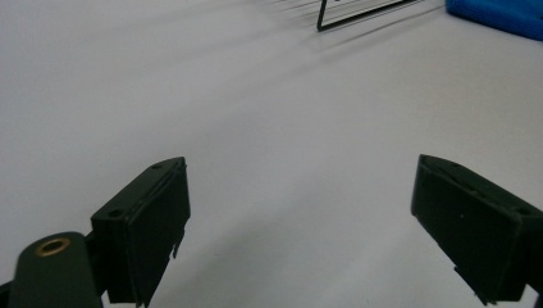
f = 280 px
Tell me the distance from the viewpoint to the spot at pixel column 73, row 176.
14.9 cm.

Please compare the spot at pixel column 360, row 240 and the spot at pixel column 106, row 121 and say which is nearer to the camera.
The spot at pixel column 360, row 240.

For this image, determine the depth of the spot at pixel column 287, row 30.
26.6 cm.

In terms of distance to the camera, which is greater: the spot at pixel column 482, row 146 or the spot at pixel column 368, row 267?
The spot at pixel column 482, row 146.

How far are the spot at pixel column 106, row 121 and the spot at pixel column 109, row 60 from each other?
6.6 cm.

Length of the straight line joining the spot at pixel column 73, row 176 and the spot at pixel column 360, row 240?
15.6 cm.

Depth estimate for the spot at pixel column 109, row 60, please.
21.2 cm.

